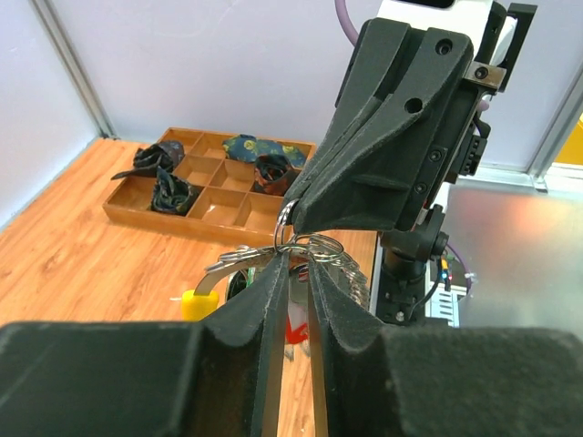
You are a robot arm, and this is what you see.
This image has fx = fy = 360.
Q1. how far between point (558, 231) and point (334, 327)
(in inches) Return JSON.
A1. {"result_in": 28.2}

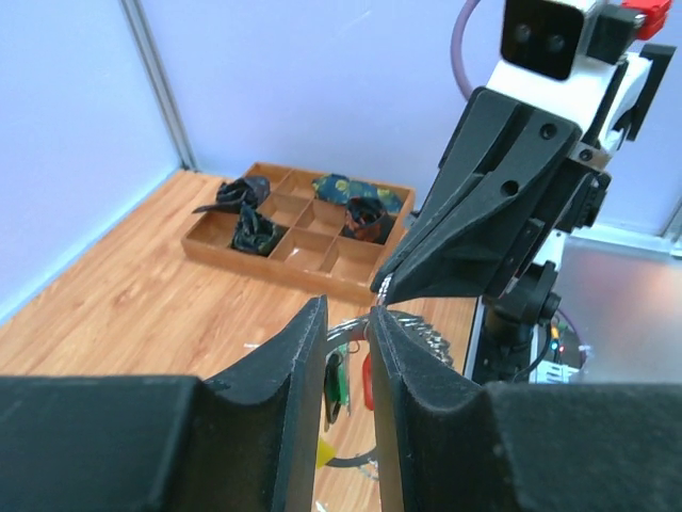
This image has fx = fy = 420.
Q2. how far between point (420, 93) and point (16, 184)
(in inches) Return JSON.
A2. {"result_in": 27.1}

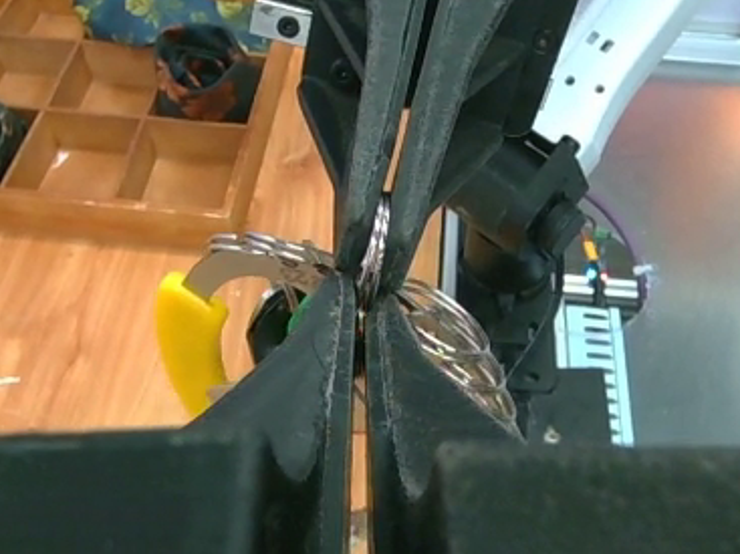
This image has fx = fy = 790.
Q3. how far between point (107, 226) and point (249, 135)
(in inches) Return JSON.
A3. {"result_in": 5.0}

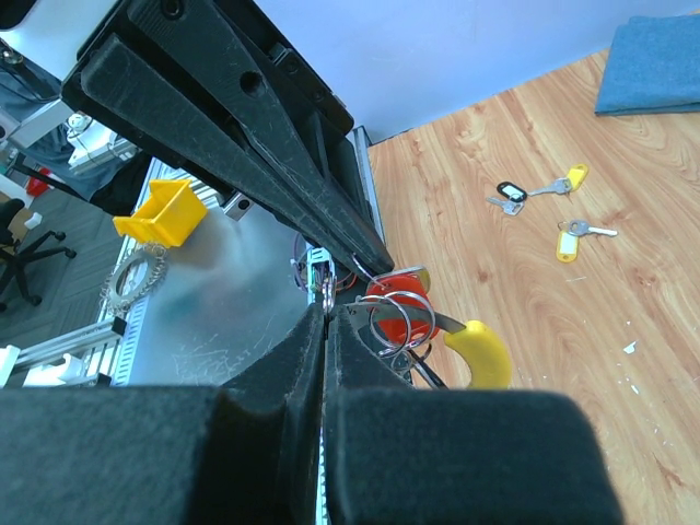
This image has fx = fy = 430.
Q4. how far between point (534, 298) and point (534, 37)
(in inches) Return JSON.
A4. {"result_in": 19.2}

